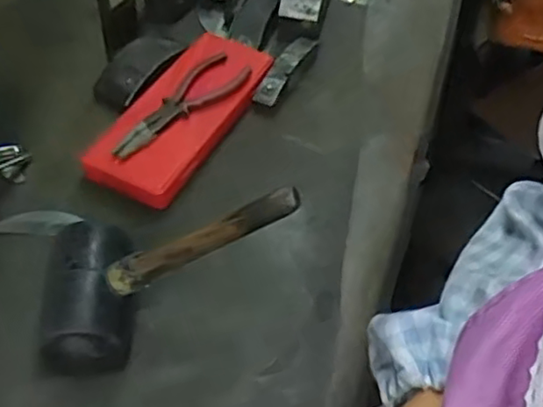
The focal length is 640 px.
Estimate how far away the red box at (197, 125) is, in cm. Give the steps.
Opposite edges: (238, 42), (117, 192)
Actual size ≈ 21.6 cm
Apparent size = √((238 - 117)² + (192 - 42)²) = 193 px
Depth = focal length × actual size / apparent size = 640 × 21.6 / 193 = 71.6 cm
